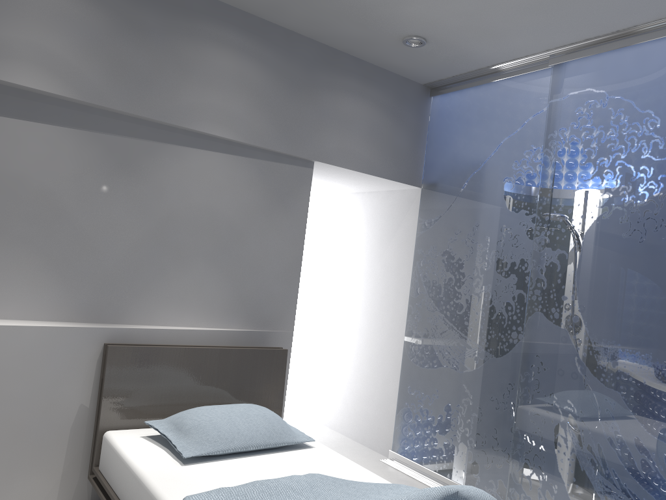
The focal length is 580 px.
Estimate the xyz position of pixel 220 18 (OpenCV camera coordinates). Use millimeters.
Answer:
(-638, -1306, 3259)

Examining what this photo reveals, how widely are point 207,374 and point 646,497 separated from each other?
2.24m

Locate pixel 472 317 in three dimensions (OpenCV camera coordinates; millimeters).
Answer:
(899, 434, 3718)

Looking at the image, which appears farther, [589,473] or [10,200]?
[589,473]

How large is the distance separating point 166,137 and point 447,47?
176cm

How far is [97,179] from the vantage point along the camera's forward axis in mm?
2969

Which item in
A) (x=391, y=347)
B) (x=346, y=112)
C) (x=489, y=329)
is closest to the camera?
(x=489, y=329)

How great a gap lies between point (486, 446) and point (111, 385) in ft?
7.21

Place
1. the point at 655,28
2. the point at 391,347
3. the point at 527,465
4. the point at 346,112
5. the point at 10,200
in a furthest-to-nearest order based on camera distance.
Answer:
the point at 391,347 → the point at 346,112 → the point at 527,465 → the point at 655,28 → the point at 10,200

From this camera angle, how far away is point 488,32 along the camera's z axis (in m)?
3.24

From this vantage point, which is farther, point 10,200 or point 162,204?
point 162,204

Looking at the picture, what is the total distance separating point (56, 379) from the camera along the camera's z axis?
274 cm

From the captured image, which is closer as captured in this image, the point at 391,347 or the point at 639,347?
the point at 639,347

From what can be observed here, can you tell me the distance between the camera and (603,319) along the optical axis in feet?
9.80

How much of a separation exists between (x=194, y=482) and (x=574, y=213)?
7.79 feet

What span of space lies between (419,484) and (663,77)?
2772 mm

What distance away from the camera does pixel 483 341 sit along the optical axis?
362 centimetres

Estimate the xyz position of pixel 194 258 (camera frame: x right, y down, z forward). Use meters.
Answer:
(-0.79, 0.05, 3.29)

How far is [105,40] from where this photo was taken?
9.49ft

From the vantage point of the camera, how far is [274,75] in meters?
3.49

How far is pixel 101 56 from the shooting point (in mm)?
2886

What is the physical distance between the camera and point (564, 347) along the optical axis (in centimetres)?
314

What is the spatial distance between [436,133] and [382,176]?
542 millimetres
